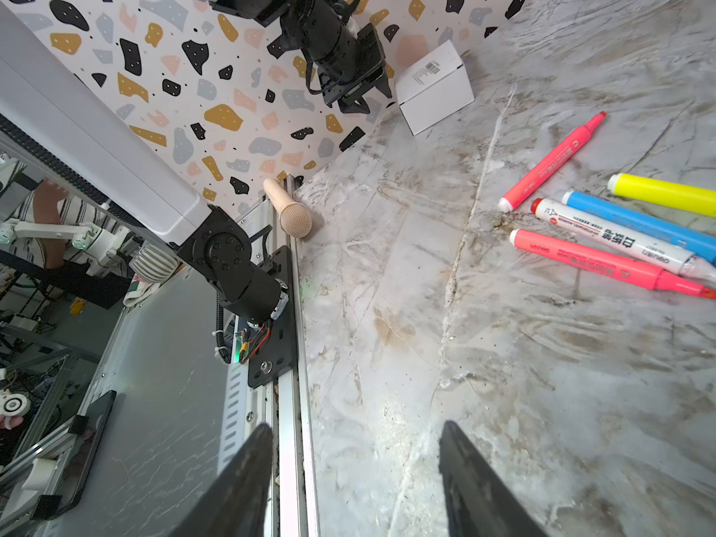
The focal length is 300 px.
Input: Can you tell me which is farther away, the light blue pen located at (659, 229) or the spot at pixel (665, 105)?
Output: The spot at pixel (665, 105).
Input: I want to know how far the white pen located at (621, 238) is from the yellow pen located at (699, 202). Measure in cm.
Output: 4.8 cm.
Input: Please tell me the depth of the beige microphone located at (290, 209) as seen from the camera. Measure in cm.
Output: 44.8 cm.
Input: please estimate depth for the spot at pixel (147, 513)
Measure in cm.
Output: 34.8 cm.
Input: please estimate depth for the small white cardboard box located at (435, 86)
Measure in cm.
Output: 39.5 cm.
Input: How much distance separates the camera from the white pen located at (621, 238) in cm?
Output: 21.1 cm.
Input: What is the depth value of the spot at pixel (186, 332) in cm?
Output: 52.0 cm.
